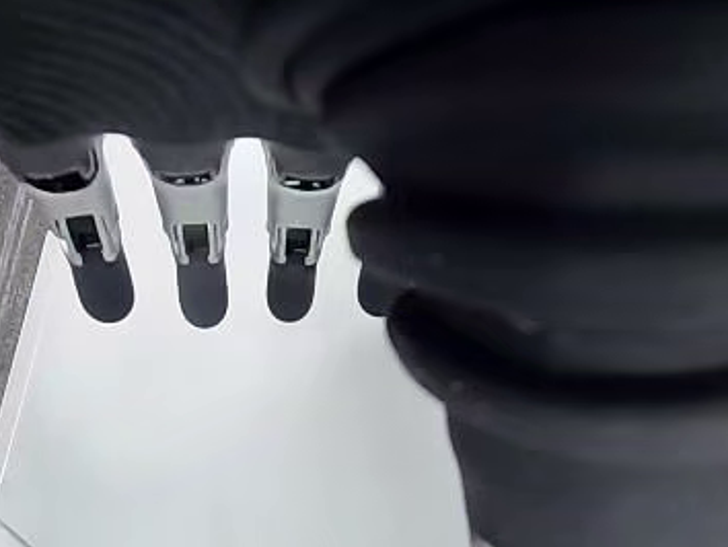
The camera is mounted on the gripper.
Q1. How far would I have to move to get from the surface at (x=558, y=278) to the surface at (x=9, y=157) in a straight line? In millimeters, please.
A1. Looks like 102 millimeters.

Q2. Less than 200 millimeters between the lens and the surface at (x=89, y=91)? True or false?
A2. True.

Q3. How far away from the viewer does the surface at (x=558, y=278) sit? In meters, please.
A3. Looks like 0.050 meters.

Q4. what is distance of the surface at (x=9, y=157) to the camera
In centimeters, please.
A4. Estimated at 11.1 centimeters.

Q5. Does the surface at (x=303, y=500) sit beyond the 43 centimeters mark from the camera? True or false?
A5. False.

